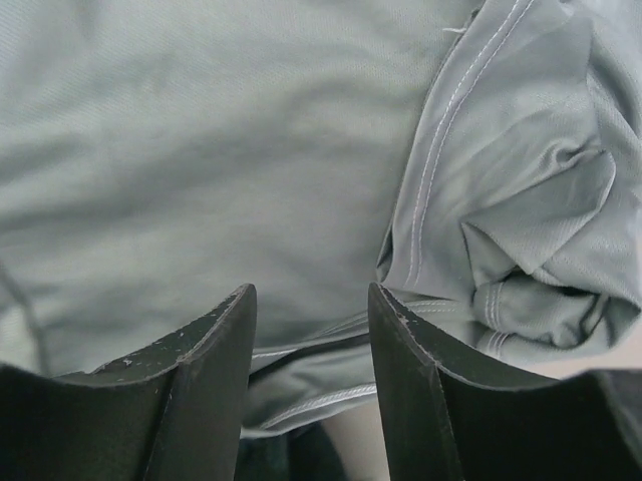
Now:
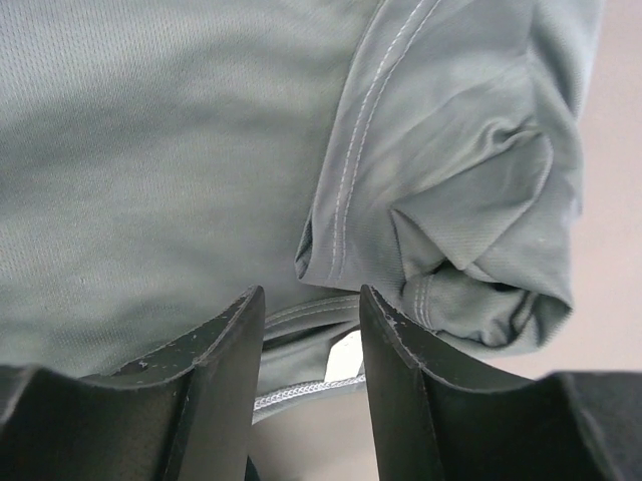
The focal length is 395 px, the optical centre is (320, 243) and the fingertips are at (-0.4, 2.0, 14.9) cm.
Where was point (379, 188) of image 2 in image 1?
[451, 204]
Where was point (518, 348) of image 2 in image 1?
[588, 349]
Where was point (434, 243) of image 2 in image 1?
[503, 250]
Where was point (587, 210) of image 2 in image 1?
out of view
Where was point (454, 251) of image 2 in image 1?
[522, 256]
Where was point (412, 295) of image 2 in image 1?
[483, 300]
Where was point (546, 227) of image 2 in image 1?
[611, 234]
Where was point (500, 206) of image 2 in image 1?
[565, 217]
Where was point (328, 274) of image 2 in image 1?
[406, 279]
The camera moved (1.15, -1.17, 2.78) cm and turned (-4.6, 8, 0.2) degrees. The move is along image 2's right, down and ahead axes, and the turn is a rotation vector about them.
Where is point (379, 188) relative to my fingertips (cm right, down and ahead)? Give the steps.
Same point in image 1: (451, 204)
Lens distortion: small
With the camera's turn undone = (451, 204) rotated by (4.6, -8, -0.2) degrees = (393, 173)
Disparity in y = 173 - 188 = -15 px
Pixels from centre = 173 - 243 = -70 px
Depth = (focal length * move down - pixels from centre * move ahead) / disparity = (395 * (-1.17) - (-70) * 2.78) / (-15) = (-462.15 - (-194.6)) / (-15) = -267.55 / (-15) = 17.8 cm
Right of the camera = (x - centre x) * depth / focal length = (379 - 320) * 17.8 / 395 = 2.7 cm
Down from the camera = (y - centre y) * depth / focal length = (188 - 243) * 17.8 / 395 = -2.5 cm
From the fingertips = (right, down, depth) - fingertips = (2.7, -2.5, 17.8) - (-0.4, 2.0, 14.9) = (3.1, -4.5, 2.9) cm
Would the fingertips close on that exact spot? no
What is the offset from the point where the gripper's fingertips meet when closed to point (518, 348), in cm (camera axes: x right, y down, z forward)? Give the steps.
Same point in image 1: (588, 349)
Lens distortion: small
With the camera's turn undone = (588, 349) rotated by (4.6, -8, -0.2) degrees = (511, 308)
Disparity in y = 308 - 348 = -40 px
Pixels from centre = 308 - 243 = 65 px
Depth = (focal length * move down - pixels from centre * move ahead) / disparity = (395 * (-1.17) - 65 * 2.78) / (-40) = (-462.15 - 180.7) / (-40) = -642.85 / (-40) = 16.1 cm
Right of the camera = (x - centre x) * depth / focal length = (518 - 320) * 16.1 / 395 = 8.1 cm
Down from the camera = (y - centre y) * depth / focal length = (348 - 243) * 16.1 / 395 = 4.3 cm
From the fingertips = (right, down, depth) - fingertips = (8.1, 4.3, 16.1) - (-0.4, 2.0, 14.9) = (8.5, 2.3, 1.2) cm
Would the fingertips close on that exact spot? no
